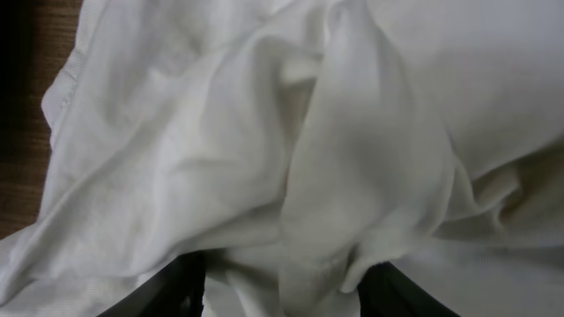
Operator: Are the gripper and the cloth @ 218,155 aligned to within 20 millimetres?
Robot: No.
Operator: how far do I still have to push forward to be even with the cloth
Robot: ~13 millimetres.
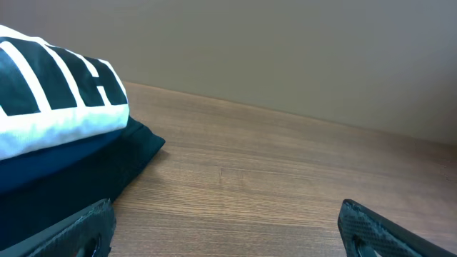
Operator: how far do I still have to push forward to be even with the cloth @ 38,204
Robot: ~74 millimetres.
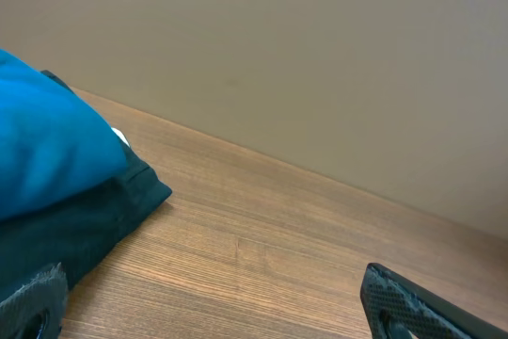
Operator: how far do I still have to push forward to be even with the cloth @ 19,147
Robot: ~115 millimetres.
